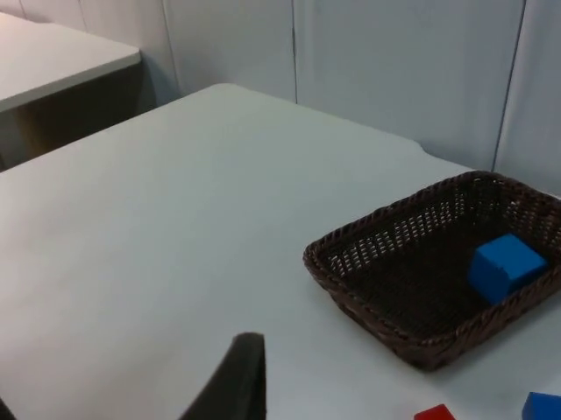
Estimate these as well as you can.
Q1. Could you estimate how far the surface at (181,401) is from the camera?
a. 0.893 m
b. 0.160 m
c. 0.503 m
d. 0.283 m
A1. c. 0.503 m

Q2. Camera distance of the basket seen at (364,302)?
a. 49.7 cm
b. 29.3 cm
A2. a. 49.7 cm

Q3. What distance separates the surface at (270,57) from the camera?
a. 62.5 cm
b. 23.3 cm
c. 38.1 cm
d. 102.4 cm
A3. d. 102.4 cm

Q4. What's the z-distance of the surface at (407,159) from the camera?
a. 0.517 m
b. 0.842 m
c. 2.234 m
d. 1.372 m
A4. b. 0.842 m

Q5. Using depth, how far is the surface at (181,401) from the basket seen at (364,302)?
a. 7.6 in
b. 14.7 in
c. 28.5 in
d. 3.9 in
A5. a. 7.6 in

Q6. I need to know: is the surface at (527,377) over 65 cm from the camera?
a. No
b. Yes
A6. a. No

